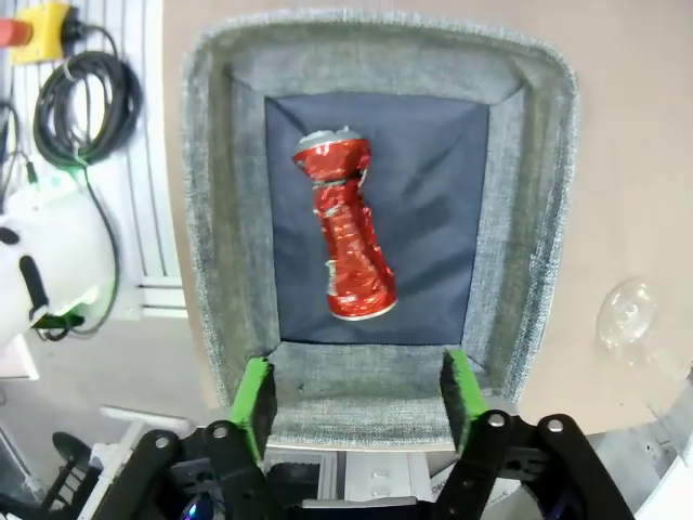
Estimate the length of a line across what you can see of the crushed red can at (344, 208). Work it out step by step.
True span ≈ 12.2 cm
Endpoints: (328, 139), (371, 317)
Span in the image = √((371 - 328)² + (317 - 139)²) = 183 px
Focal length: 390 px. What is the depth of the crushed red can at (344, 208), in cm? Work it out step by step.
Depth = focal length × true span / span in the image = 390 × 12.2 / 183 = 26.0 cm
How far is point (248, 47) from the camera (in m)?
0.229
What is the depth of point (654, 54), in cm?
23.1
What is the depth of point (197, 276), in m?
0.231
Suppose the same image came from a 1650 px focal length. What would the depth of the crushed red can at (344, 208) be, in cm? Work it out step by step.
Depth = focal length × true span / span in the image = 1650 × 12.2 / 183 = 110.0 cm
